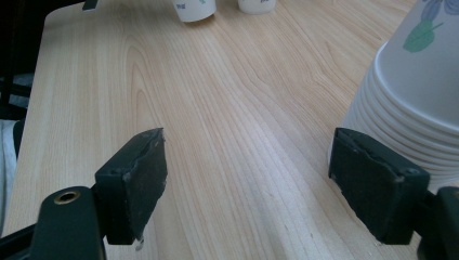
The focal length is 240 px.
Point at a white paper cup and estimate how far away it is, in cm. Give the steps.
Location: (192, 14)
Edge pixels: (176, 11), (214, 11)
Size in pixels = 214 - 176 = 38 px
Real size ≈ 5.0 cm
Depth = focal length × real size / size in pixels = 240 × 5.0 / 38 = 31.6 cm
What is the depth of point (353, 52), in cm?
26.8
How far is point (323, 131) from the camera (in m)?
0.211
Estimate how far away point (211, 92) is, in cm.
25.0
